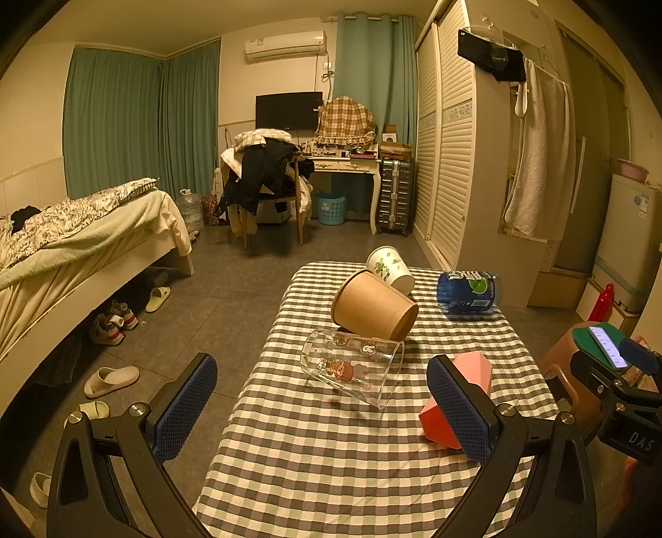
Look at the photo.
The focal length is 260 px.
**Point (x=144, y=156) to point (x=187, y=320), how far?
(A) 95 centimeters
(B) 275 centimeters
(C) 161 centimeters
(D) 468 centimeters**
B

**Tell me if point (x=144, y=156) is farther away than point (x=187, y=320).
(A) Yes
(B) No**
A

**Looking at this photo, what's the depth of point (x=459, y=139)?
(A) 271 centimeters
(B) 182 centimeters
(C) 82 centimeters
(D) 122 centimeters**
D

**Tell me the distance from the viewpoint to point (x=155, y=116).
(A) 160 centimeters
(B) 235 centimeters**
B

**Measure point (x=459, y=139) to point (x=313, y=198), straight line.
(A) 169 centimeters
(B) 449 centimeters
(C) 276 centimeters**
A

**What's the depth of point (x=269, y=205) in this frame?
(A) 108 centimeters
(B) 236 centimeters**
B

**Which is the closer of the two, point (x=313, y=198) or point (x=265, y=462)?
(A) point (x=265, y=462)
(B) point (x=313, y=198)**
A

